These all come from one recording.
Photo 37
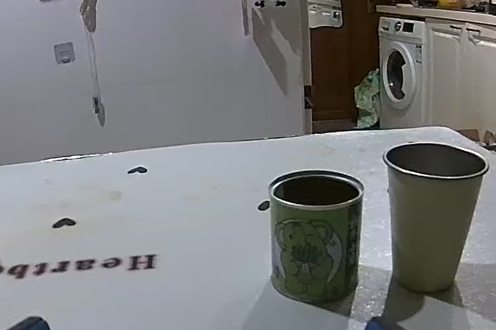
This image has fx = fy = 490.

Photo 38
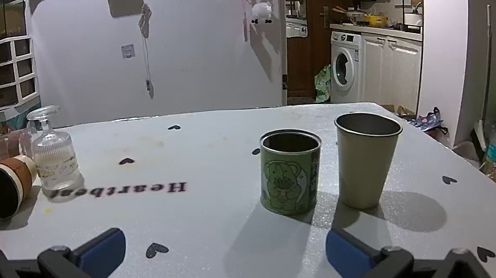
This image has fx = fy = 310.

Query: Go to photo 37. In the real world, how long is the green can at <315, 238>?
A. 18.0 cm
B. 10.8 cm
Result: B
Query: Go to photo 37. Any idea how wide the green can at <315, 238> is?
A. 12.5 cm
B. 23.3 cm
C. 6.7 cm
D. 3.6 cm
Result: C
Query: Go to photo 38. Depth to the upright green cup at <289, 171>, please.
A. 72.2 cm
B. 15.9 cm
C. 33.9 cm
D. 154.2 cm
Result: C
